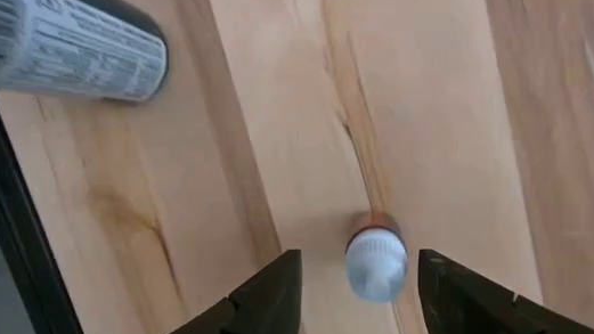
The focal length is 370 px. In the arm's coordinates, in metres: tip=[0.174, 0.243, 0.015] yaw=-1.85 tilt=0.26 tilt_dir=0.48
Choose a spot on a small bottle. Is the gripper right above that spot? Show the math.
Small bottle: at (376, 249)
Spot straight below the gripper: (363, 263)
Gap right in the picture ≈ 0.004 m
Gap up in the picture ≈ 0.007 m
Picture right, in the arm's axes = (cos(yaw), sin(yaw)) = (cos(-1.85), sin(-1.85)) = (-0.276, -0.961)
Picture up, in the arm's axes = (-sin(yaw), cos(yaw)) = (0.961, -0.276)
Move = gap right × picture right + gap up × picture up = 0.004 × (-0.276, -0.961) + 0.007 × (0.961, -0.276) = (0.006, -0.006) m
New position = tip + move = (0.174, 0.243) + (0.006, -0.006) = (0.180, 0.237) m
Distance to move = √(0.006² + (-0.006)²) = 0.008 m
Lined up (within 0.02 m)? 0.008 < 0.02, so yes
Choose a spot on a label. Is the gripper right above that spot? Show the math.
Label: at (45, 45)
Spot straight below the gripper: (363, 263)
Gap right in the picture ≈ -0.074 m
Gap up in the picture ≈ 0.059 m
Picture right, in the arm's axes = (cos(yaw), sin(yaw)) = (cos(-1.85), sin(-1.85)) = (-0.276, -0.961)
Picture up, in the arm's axes = (-sin(yaw), cos(yaw)) = (0.961, -0.276)
Move = gap right × picture right + gap up × picture up = -0.074 × (-0.276, -0.961) + 0.059 × (0.961, -0.276) = (0.077, 0.055) m
New position = tip + move = (0.174, 0.243) + (0.077, 0.055) = (0.251, 0.298) m
Distance to move = √(0.077² + 0.055²) = 0.095 m
Lined up (within 0.02 m)? 0.095 ≥ 0.02, so no
